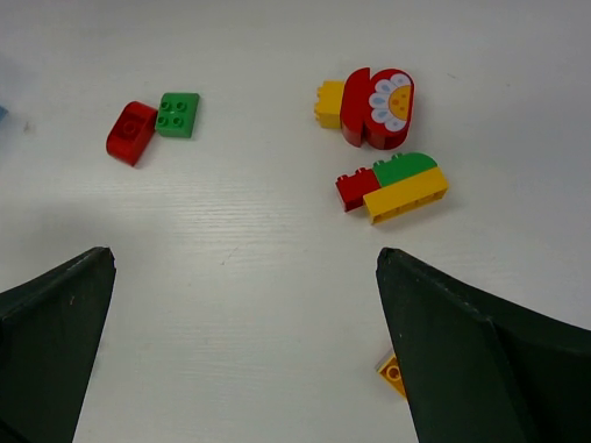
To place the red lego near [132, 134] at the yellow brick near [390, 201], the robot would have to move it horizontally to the right in the image.
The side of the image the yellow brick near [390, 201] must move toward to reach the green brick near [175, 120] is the left.
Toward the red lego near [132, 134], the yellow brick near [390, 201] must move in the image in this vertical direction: up.
